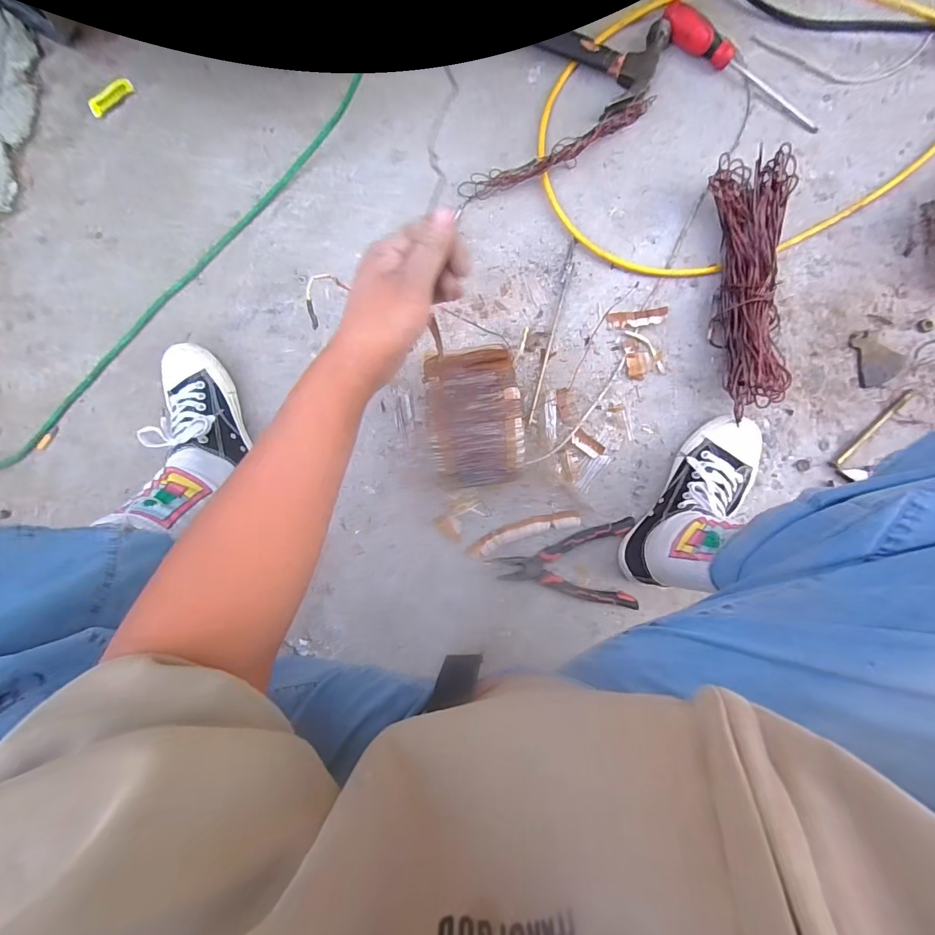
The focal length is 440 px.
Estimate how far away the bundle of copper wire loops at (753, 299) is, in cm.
56.6
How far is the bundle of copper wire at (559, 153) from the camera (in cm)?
56.7
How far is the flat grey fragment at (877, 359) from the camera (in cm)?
58.9
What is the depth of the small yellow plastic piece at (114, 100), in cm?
60.7
